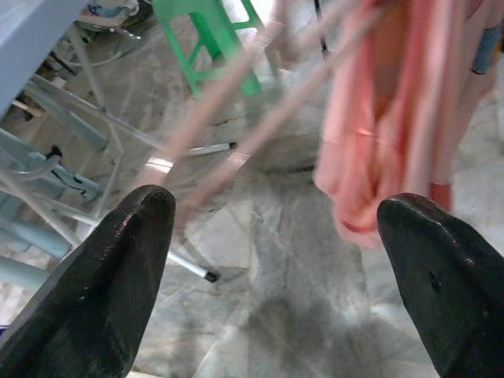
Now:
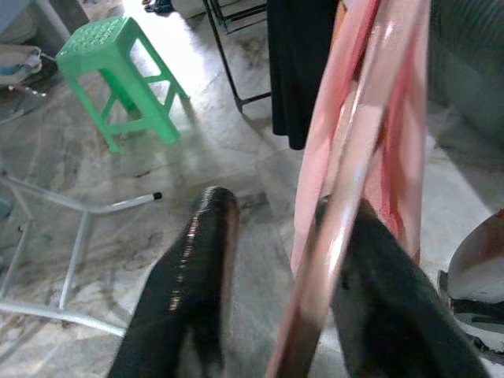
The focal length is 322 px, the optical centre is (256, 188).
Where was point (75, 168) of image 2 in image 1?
[161, 111]
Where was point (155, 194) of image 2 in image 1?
[231, 144]
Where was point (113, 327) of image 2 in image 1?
[182, 260]
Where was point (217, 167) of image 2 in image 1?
[295, 123]
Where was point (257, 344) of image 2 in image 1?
[311, 302]
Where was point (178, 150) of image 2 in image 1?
[257, 101]
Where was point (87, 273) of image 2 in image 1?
hidden
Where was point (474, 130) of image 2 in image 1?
out of view
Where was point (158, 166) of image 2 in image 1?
[236, 116]
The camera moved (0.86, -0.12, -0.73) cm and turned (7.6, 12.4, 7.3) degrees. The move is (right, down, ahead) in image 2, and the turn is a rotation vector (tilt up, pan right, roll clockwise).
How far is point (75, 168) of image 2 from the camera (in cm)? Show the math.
In image 1: (161, 111)
Lens distortion: small
Corrected for the turn = (161, 111) rotated by (-7.6, -12.4, -7.3) degrees = (75, 168)
Shift in x = 75 - 75 = 0 px, too small to triangulate
Depth by eye ≈ 137.2 cm
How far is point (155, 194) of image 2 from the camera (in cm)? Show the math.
In image 1: (231, 144)
Lens distortion: small
Corrected for the turn = (231, 144) rotated by (-7.6, -12.4, -7.3) degrees = (156, 194)
Shift in x = 156 - 155 = 1 px, too small to triangulate
Depth by eye ≈ 112.8 cm
